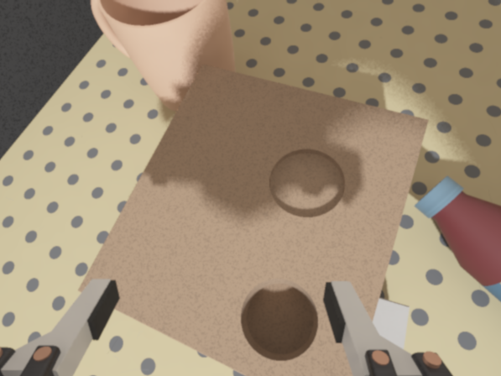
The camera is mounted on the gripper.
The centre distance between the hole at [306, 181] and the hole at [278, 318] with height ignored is 8cm.
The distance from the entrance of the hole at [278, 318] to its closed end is 3cm.
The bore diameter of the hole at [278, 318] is 4cm.
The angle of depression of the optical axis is 67°.
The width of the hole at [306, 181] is 5cm.
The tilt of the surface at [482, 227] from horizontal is 31°.
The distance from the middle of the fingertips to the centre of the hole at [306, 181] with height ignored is 8cm.
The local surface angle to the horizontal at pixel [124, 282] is 0°.
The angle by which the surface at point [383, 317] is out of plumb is 90°.
